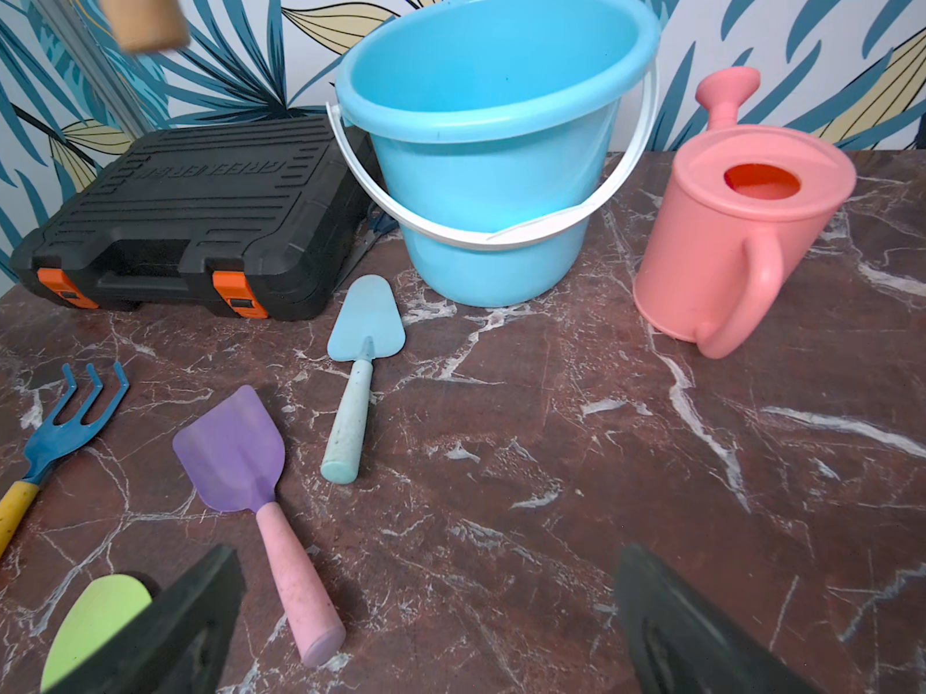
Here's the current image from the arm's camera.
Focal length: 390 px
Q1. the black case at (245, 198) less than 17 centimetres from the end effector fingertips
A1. no

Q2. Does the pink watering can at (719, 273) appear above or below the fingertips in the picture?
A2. above

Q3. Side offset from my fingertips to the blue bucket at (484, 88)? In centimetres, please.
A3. right by 5.2

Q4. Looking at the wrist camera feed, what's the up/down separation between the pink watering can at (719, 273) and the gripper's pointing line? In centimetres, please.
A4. up by 0.9

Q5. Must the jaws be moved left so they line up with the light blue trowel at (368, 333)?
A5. yes

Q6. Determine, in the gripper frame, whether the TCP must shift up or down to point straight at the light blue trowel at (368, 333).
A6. down

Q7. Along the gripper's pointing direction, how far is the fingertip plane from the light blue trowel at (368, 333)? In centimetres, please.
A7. 26.7

